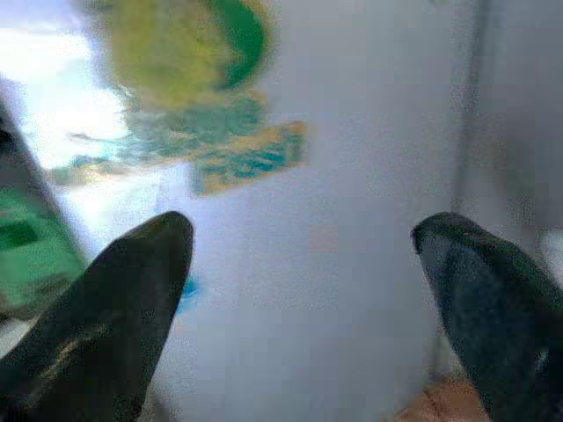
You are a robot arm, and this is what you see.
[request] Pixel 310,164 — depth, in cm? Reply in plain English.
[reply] I'd say 37.4 cm.
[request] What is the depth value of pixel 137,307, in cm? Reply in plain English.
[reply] Around 6.8 cm.
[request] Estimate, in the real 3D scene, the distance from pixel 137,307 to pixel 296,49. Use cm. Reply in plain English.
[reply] Roughly 29.8 cm in a straight line.
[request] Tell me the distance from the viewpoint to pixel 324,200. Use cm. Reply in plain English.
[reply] Approximately 40.3 cm.
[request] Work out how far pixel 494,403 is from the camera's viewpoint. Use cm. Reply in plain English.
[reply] Estimated at 6.9 cm.
